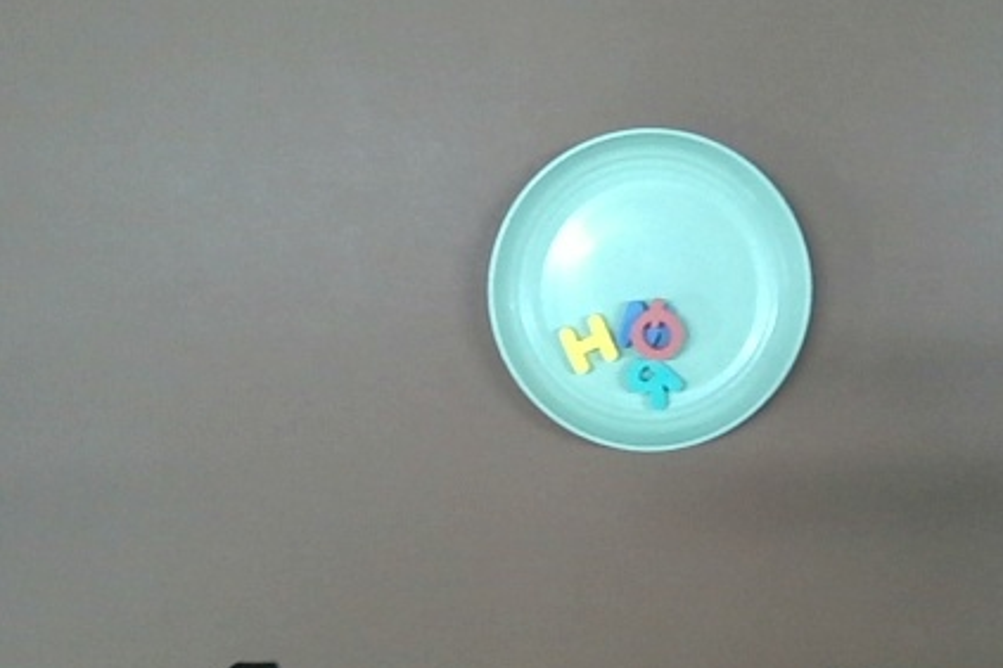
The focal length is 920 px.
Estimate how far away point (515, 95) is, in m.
0.585
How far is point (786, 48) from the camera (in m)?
0.577
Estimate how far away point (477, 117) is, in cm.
58.7
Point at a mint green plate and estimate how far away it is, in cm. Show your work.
Pixel: (639, 216)
Endpoints: (536, 403), (764, 175)
Size in pixels = sqrt((764 - 536)^2 + (403 - 175)^2) = 322 px
Actual size ≈ 20.1 cm
Depth = focal length * actual size / size in pixels = 920 * 20.1 / 322 = 57.4 cm
